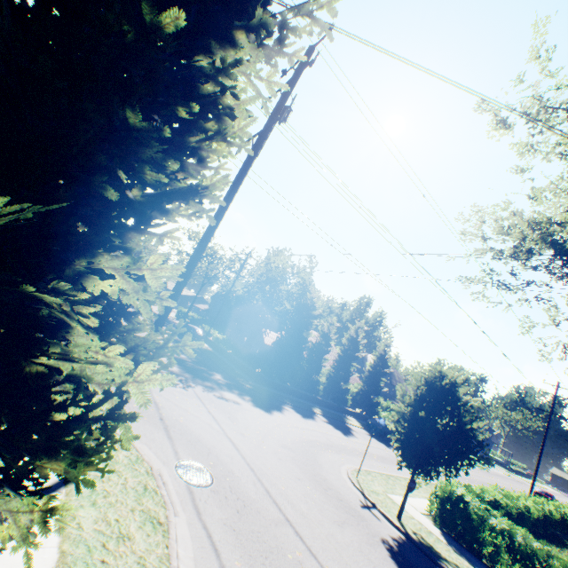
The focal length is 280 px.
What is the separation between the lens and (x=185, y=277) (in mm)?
6422

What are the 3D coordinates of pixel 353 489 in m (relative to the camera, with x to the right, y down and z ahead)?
(2.94, 8.66, 11.97)

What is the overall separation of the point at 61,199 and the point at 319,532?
9708 millimetres

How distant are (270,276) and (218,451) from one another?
824 inches

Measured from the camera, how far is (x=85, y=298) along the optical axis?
325cm

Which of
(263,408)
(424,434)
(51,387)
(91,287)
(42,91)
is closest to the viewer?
(42,91)

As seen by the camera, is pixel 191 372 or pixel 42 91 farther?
pixel 191 372

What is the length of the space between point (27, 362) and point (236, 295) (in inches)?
1175

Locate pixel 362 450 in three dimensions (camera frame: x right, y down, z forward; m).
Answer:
(5.44, 11.53, 19.67)

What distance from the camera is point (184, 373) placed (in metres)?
17.5

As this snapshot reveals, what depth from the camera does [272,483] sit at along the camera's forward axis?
30.4ft

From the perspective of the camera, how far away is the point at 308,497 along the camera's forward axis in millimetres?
9484

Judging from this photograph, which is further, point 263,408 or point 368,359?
point 368,359

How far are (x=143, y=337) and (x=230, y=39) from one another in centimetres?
405

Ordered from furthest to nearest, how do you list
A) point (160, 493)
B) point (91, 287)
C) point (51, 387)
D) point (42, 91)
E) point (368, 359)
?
point (368, 359), point (160, 493), point (91, 287), point (51, 387), point (42, 91)

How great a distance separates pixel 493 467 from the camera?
5916 centimetres

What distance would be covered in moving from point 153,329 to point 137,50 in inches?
117

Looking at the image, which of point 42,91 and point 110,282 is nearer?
point 42,91

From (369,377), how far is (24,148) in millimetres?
39651

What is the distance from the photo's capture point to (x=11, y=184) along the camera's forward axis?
247 centimetres

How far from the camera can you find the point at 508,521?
11.2m

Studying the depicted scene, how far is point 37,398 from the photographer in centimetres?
248

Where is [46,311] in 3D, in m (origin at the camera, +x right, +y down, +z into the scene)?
(-2.45, 0.28, 2.93)
